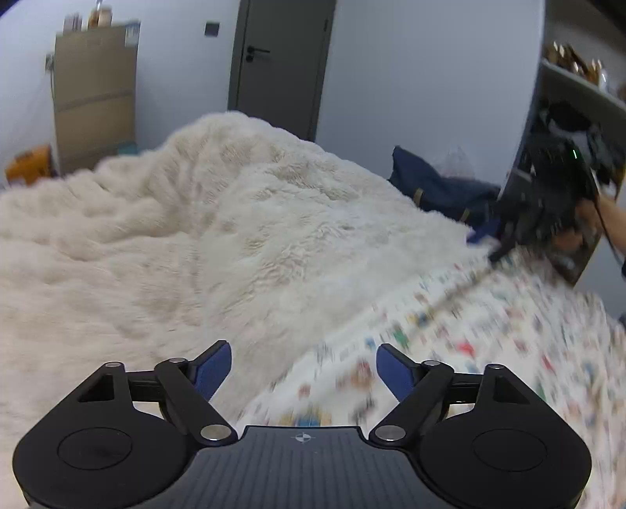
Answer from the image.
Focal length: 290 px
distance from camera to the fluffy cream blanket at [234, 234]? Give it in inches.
14.3 in.
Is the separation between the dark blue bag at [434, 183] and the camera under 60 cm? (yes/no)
No.
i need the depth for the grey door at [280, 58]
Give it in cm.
157.9 cm.
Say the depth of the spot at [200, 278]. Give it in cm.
36.3 cm.
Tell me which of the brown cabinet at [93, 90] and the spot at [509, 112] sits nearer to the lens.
The brown cabinet at [93, 90].
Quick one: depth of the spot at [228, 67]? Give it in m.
1.461 m.
